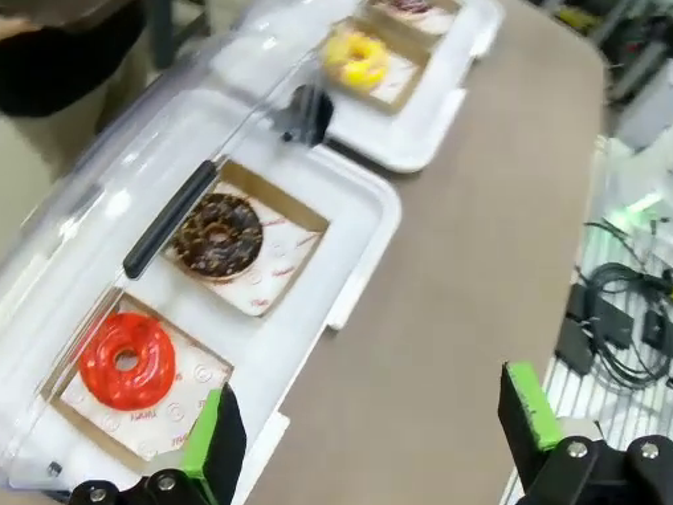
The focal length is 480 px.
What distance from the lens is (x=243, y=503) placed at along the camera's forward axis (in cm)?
38.5

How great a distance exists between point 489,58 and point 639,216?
43.1 cm

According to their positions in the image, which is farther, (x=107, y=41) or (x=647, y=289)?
(x=647, y=289)

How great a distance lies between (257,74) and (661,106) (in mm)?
2197

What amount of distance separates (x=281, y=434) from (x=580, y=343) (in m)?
0.525

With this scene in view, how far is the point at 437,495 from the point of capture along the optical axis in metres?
0.440

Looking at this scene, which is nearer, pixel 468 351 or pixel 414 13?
pixel 468 351

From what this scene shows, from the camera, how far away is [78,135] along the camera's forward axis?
80.0 cm

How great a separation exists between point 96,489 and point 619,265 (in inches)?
35.42

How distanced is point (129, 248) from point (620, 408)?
2.527ft

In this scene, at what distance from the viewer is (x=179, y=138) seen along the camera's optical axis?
34.6 cm

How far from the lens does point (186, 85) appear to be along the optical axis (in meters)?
0.378

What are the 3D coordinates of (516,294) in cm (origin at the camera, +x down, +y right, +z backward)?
(5.1, 21.7, -55.1)

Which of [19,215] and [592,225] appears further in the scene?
[19,215]

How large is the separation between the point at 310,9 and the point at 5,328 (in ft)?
1.281

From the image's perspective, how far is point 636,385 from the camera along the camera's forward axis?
2.206 ft

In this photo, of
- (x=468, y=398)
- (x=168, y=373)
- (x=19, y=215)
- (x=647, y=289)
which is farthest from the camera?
(x=19, y=215)

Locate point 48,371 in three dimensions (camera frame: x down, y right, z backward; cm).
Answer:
(7.6, -18.1, -25.8)

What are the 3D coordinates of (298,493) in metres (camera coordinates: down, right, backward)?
(0.229, -0.035, -0.416)

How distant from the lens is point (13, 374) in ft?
0.831

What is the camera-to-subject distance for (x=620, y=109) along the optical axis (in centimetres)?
218.8

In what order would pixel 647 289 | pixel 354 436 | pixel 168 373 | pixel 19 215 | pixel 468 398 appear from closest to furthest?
pixel 168 373
pixel 354 436
pixel 468 398
pixel 647 289
pixel 19 215

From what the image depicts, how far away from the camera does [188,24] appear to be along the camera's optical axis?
5.643ft
